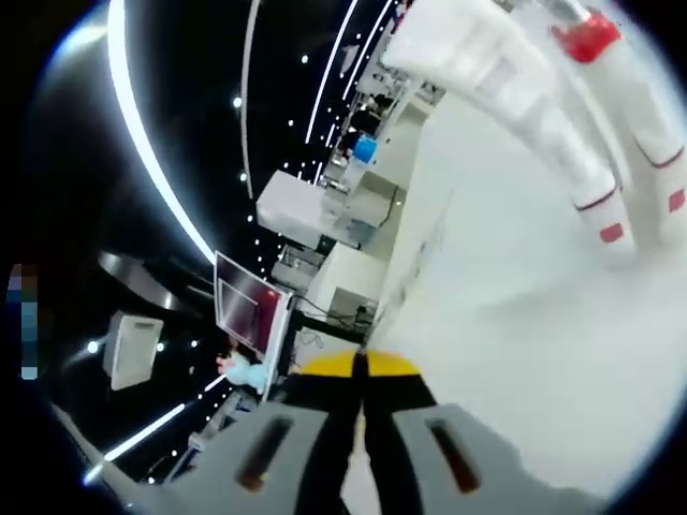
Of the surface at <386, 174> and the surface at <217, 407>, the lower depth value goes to the surface at <386, 174>.
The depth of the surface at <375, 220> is 3.8 metres.
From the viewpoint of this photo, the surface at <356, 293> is 2.0 metres away.
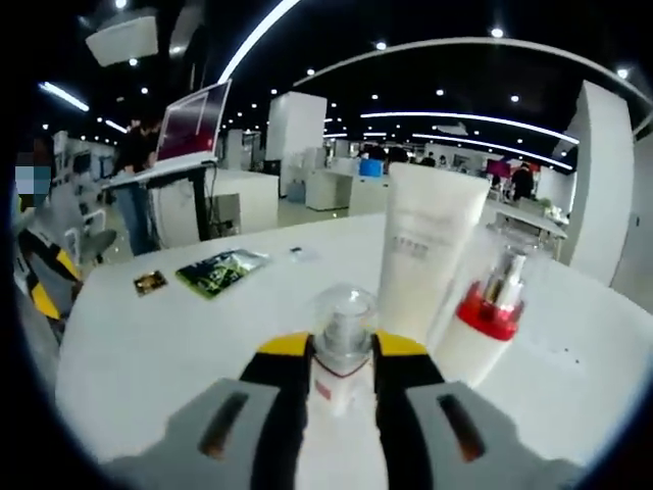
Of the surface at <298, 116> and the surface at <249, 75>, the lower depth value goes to the surface at <249, 75>.
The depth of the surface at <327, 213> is 3.7 metres.
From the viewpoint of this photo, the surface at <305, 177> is 4.1 metres away.
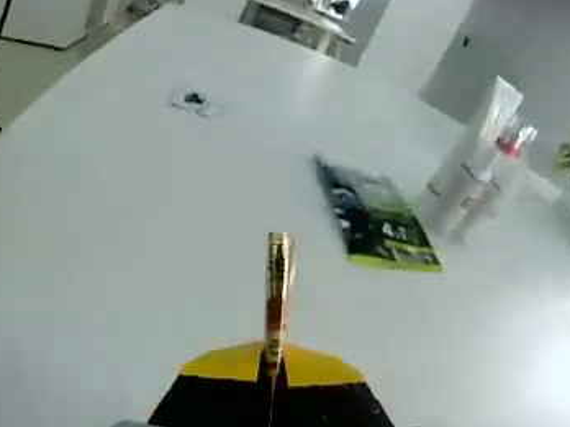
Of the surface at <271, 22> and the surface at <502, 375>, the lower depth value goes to the surface at <502, 375>.
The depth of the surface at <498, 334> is 0.3 metres.
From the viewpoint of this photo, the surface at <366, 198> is 0.4 metres away.
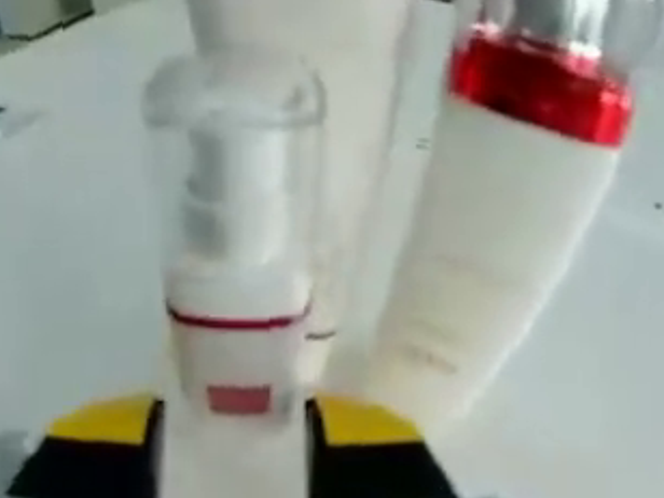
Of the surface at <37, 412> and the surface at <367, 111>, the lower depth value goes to the surface at <367, 111>.
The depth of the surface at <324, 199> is 0.1 metres.
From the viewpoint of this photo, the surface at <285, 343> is 0.1 metres away.
